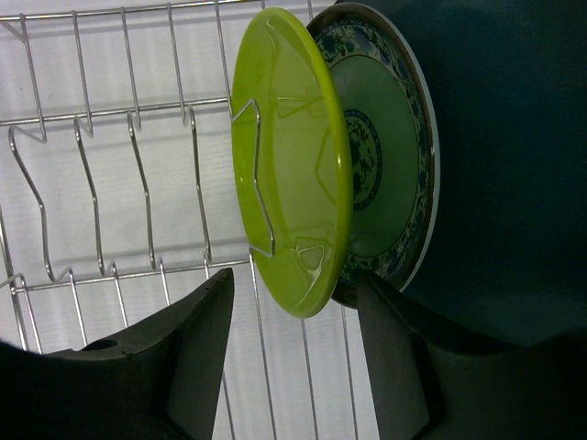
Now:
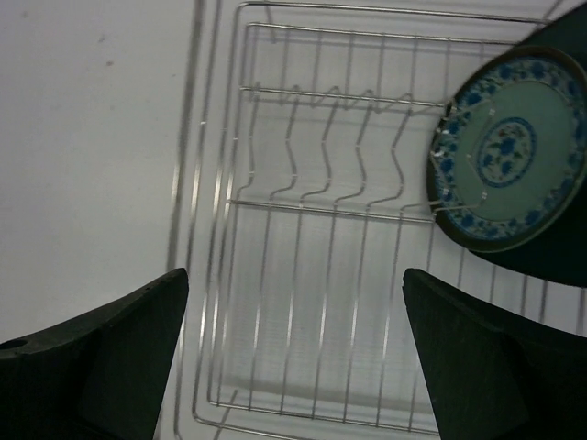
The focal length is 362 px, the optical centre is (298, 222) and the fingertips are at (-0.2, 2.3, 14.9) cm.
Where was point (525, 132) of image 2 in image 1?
[367, 132]
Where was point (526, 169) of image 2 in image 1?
[376, 187]
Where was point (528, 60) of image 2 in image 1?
[347, 26]
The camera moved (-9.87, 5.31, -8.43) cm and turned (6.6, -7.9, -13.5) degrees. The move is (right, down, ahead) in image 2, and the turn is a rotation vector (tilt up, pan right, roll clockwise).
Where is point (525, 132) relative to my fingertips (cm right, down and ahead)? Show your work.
Match in image 1: (367, 132)
Lens distortion: small
Without the rotation = (367, 132) rotated by (-6.6, 7.9, 13.5) degrees = (433, 197)
Shift in x = 433 - 525 = -92 px
Pixels from centre = 433 - 298 = 135 px
Depth = (focal length * move right - pixels from centre * move ahead) / shift = (362 * (-9.87) - 135 * (-8.43)) / (-92) = (-3572.94 - (-1138.05)) / (-92) = -2434.89 / (-92) = 26.5 cm
Right of the camera ≈ 16.9 cm
Down from the camera ≈ -6.7 cm
Offset = (right, down, depth) - fingertips = (16.9, -6.7, 26.5) - (-0.2, 2.3, 14.9) = (17.1, -9.0, 11.6) cm
Would closing now pinch that exact spot? no
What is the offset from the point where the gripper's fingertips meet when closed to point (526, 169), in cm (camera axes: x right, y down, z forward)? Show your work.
Match in image 1: (376, 187)
Lens distortion: small
Without the rotation = (376, 187) rotated by (-6.6, 7.9, 13.5) degrees = (431, 254)
Shift in x = 431 - 526 = -95 px
Pixels from centre = 431 - 298 = 133 px
Depth = (focal length * move right - pixels from centre * move ahead) / shift = (362 * (-9.87) - 133 * (-8.43)) / (-95) = (-3572.94 - (-1121.19)) / (-95) = -2451.75 / (-95) = 25.8 cm
Right of the camera ≈ 16.5 cm
Down from the camera ≈ -3.9 cm
Offset = (right, down, depth) - fingertips = (16.5, -3.9, 25.8) - (-0.2, 2.3, 14.9) = (16.7, -6.2, 10.9) cm
Would closing now pinch that exact spot? no
